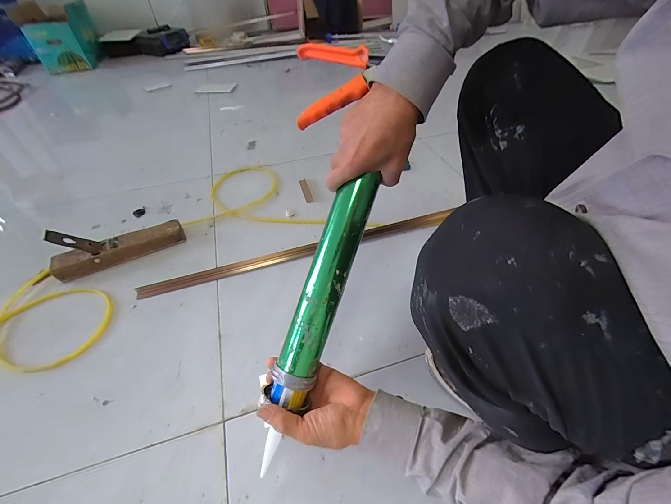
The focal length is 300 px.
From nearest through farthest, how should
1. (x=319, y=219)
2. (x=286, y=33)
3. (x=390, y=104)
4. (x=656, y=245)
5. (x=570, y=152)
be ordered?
(x=656, y=245) < (x=390, y=104) < (x=570, y=152) < (x=319, y=219) < (x=286, y=33)

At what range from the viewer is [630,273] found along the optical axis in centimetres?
16.5

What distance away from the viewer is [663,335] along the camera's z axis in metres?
0.150

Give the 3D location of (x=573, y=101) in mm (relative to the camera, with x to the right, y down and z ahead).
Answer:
(271, -171, 337)

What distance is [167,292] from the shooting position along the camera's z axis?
25.66 inches

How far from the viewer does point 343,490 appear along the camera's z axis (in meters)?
0.426

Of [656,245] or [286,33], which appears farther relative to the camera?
[286,33]

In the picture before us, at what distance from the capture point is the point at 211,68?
1.490 meters

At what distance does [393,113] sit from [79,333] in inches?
27.48

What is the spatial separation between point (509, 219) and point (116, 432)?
0.617 metres

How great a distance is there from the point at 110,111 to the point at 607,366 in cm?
183.1

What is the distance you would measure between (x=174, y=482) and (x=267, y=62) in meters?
1.824

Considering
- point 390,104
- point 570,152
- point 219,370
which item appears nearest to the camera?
point 390,104

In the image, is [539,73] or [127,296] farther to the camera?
[127,296]

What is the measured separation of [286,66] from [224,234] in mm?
1251

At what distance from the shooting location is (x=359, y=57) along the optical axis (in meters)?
0.422

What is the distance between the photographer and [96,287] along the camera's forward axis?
64.7 centimetres

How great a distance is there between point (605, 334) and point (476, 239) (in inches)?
3.38

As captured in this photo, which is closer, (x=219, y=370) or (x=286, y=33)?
(x=219, y=370)

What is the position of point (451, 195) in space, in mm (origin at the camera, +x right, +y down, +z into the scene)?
(346, -168, 886)

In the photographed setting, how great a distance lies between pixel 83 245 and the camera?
649mm

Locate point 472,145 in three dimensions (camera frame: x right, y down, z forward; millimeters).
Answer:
(208, -161, 449)

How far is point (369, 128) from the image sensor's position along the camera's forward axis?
0.334 meters
